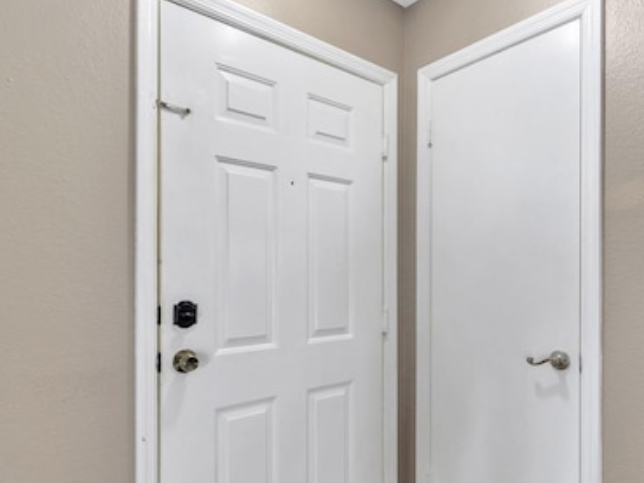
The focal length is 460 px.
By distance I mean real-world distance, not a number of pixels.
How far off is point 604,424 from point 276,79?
1534 mm

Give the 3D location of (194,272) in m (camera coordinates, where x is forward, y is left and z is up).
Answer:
(1.43, 0.38, -0.10)

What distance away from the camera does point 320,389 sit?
1681 millimetres

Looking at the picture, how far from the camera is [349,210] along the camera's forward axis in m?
1.80

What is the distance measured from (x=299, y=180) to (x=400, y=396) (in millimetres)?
1002

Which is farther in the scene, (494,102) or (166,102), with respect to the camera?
(494,102)

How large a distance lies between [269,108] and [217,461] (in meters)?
1.16

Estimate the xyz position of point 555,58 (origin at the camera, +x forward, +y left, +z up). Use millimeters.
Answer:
(1491, -764, 588)

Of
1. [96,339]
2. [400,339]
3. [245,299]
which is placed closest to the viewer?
[96,339]

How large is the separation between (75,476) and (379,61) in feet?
5.80

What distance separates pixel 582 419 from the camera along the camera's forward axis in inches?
52.3

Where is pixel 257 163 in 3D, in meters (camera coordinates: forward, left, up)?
(1.57, 0.20, 0.25)

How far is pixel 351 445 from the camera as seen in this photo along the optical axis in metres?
1.74

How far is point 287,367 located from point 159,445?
465mm

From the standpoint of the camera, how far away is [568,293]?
55.2 inches

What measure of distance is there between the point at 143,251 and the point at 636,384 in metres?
1.45

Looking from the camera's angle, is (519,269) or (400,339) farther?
(400,339)

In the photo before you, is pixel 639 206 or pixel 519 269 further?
pixel 519 269

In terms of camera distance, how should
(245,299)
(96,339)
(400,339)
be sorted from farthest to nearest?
1. (400,339)
2. (245,299)
3. (96,339)

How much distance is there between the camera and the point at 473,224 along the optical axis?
170 centimetres

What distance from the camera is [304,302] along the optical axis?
1.66 meters

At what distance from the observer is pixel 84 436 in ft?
4.00

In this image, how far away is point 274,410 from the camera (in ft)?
5.14
